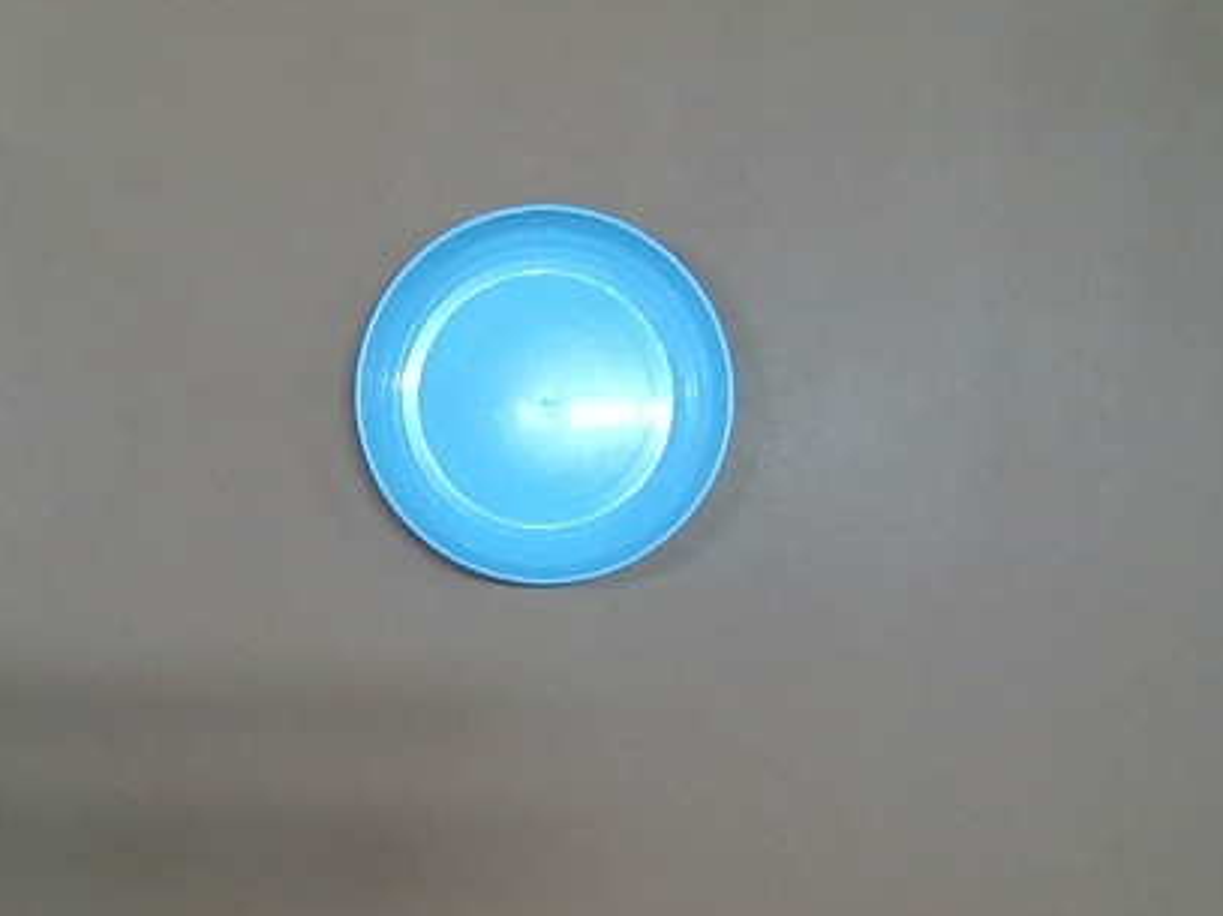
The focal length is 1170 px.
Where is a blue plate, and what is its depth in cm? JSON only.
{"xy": [545, 382], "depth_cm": 62.9}
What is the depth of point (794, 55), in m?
0.626
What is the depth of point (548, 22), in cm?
62.7
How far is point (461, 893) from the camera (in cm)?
64.3
